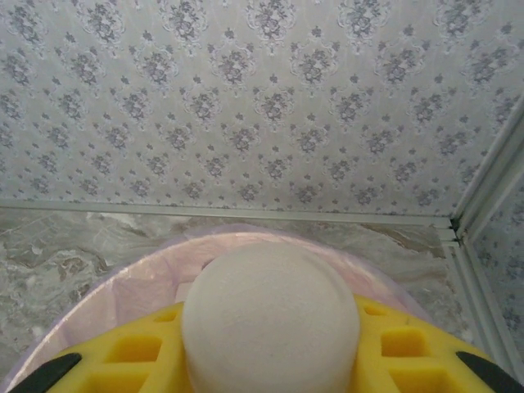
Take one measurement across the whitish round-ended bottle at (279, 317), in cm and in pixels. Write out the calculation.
Real span ≈ 3.8 cm
Opposite edges: (182, 317), (358, 317)
Span in pixels = 358 − 182 = 176 px
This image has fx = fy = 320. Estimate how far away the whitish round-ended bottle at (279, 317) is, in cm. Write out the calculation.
Distance = focal length × real span / span in pixels = 320 × 3.8 / 176 = 6.9 cm
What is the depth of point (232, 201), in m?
0.673
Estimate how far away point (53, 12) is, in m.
0.431
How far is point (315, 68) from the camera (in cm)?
45.1
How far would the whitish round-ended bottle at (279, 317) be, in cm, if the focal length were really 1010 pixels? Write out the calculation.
Distance = focal length × real span / span in pixels = 1010 × 3.8 / 176 = 21.8 cm
